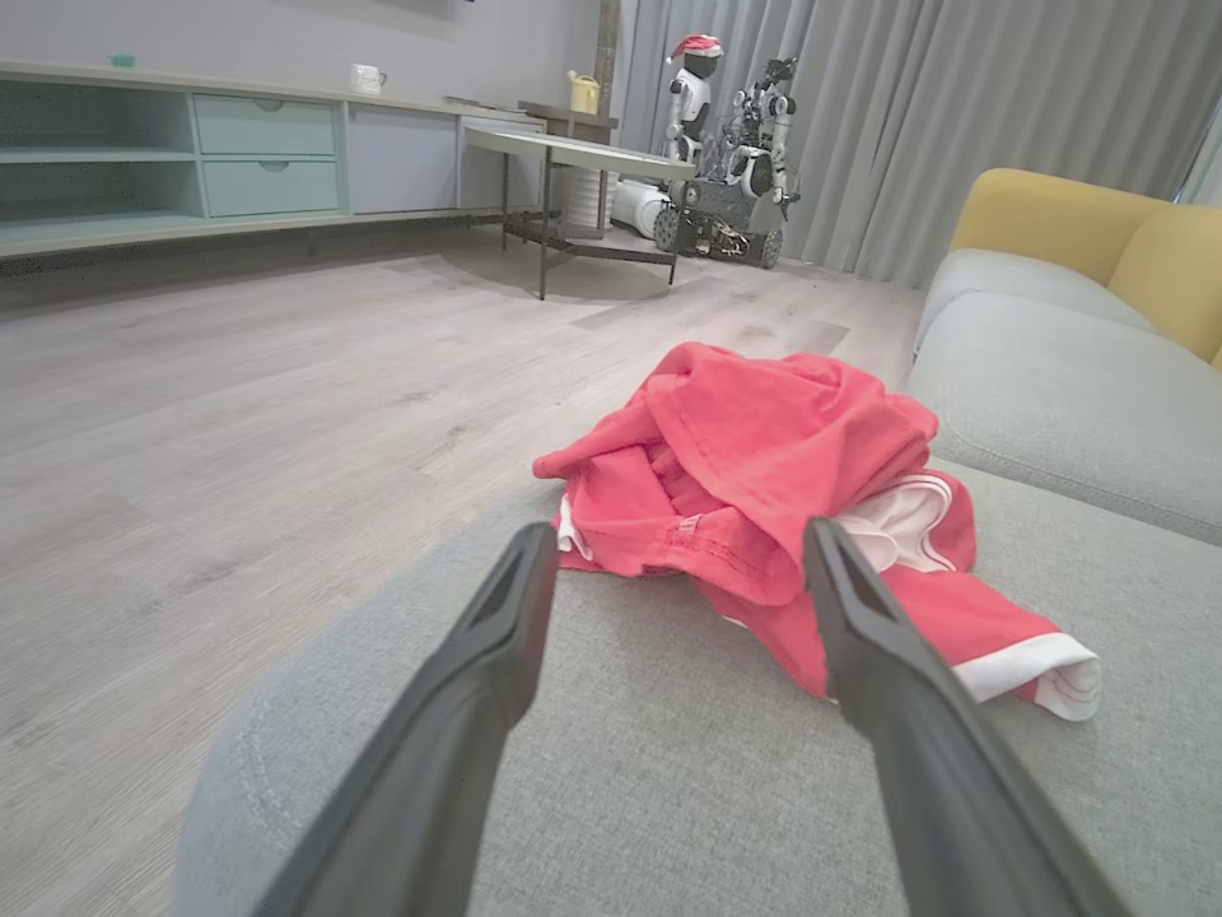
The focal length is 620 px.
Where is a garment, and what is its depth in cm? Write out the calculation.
Pixel: (746, 447)
Opposite edges: (610, 415), (1096, 666)
Span in pixels = √((1096 − 610)² + (666 − 415)²) = 547 px
Real span ≈ 25.6 cm
Depth = focal length × real span ÷ span in pixels = 620 × 25.6 ÷ 547 = 29.0 cm
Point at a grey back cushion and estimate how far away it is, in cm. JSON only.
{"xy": [1086, 409], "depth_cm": 72.6}
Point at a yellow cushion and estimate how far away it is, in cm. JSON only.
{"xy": [1204, 250], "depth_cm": 158.2}
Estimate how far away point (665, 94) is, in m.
3.531
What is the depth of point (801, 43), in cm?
327.5
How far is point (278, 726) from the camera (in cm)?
24.6
